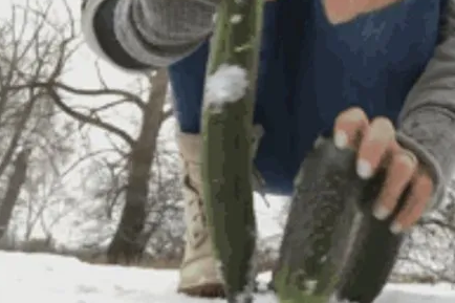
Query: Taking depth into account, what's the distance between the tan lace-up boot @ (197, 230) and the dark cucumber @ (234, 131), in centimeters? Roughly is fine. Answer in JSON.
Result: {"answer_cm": 36}
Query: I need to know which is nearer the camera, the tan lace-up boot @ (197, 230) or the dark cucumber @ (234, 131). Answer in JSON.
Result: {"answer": "dark cucumber"}
